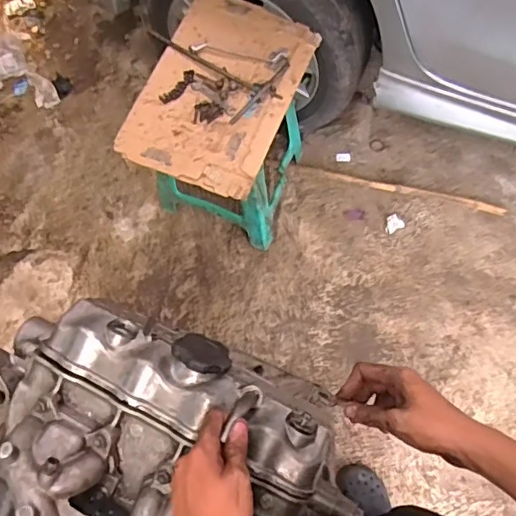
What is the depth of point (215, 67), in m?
1.079
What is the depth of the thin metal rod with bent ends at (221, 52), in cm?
109.5
